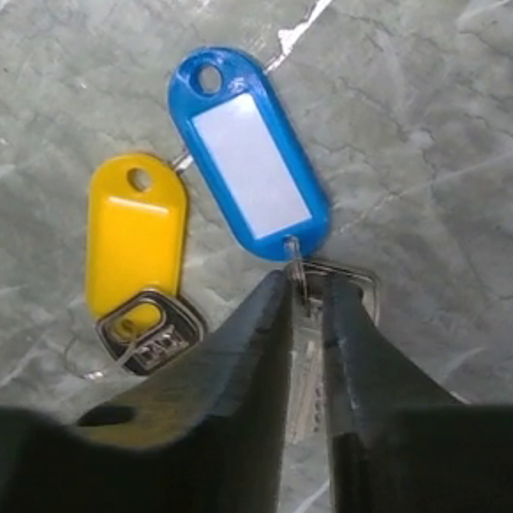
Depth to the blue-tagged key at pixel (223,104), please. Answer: approximately 0.143 m
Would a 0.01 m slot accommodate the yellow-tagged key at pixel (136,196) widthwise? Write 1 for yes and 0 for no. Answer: 0
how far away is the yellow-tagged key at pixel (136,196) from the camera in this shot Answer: approximately 0.154 m
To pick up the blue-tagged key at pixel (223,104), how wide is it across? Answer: approximately 0.022 m
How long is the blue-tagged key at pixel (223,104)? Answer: approximately 0.044 m
